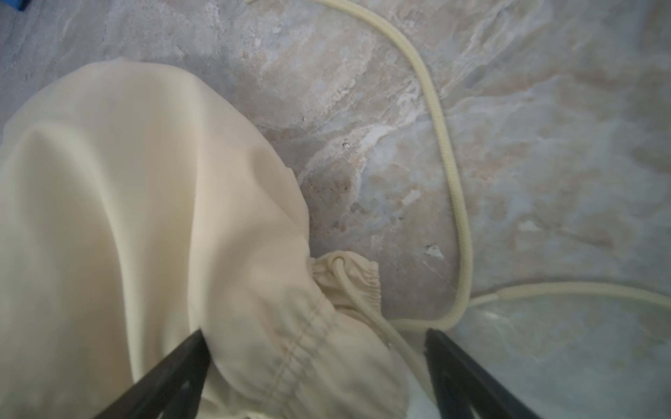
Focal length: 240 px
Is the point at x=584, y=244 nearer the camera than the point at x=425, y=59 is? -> Yes.
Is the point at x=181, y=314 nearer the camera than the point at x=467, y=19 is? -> Yes.
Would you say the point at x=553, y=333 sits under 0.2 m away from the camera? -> Yes.
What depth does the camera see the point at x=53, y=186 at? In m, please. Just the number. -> 0.103
